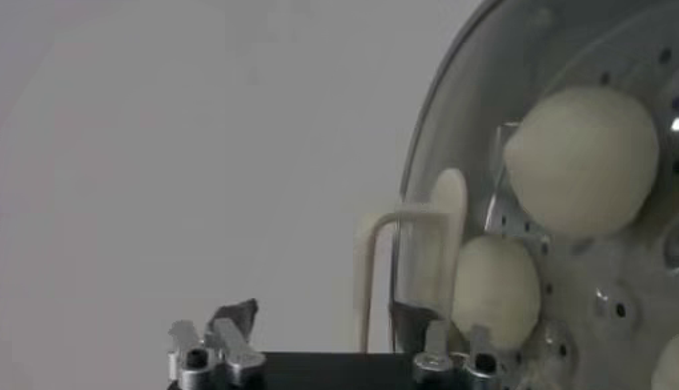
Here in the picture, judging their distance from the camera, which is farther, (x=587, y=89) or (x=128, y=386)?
(x=128, y=386)

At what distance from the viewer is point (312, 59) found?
540mm

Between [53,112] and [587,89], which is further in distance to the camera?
[53,112]

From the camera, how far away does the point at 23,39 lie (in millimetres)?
479

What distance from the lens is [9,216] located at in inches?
19.46

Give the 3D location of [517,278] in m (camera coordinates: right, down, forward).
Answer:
(0.112, 0.053, 0.282)

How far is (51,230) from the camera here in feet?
1.66

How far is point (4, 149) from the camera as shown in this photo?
1.596ft

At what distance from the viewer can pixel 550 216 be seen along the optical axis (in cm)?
23.2

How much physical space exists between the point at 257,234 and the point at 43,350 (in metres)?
0.30

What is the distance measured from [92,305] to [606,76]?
565 millimetres

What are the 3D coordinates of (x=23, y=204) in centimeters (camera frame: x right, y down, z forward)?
(-37.7, 1.1, 49.6)

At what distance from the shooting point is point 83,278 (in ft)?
1.69

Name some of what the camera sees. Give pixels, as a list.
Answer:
- upright handle [418,257]

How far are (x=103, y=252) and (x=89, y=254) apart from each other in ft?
0.05

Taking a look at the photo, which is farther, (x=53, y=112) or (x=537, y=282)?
(x=53, y=112)

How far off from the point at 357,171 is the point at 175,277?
26.7 centimetres

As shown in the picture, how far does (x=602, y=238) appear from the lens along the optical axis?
24.3cm
